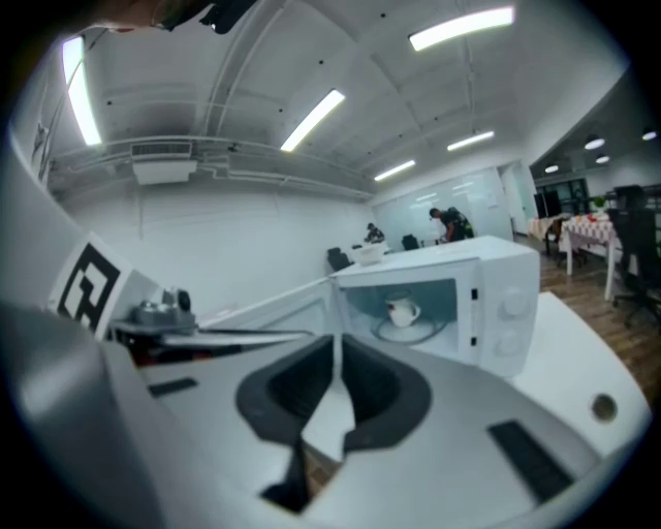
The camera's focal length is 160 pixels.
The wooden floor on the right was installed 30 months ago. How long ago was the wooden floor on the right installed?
The wooden floor was installed 30 months ago.
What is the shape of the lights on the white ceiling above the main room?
The lights are long and rectangular.
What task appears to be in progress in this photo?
Using a microwave with a cup
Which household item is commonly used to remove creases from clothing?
An iron
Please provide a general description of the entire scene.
A wide-angle view shows a dark-tipped gripper in front of an open white microwave that contains a white cup. A black-and-white marker and some metallic items are on the left, while people are visible in the background of a bright room. On the right, there is a table with a patterned cloth and a black chair on a wooden floor.
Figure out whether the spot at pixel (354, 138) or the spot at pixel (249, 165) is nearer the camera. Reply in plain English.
the spot at pixel (249, 165)
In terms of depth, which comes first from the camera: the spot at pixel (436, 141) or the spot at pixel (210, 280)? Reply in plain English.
It's the spot at pixel (210, 280).
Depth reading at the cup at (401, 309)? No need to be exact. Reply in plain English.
Approximately 41 centimeters.
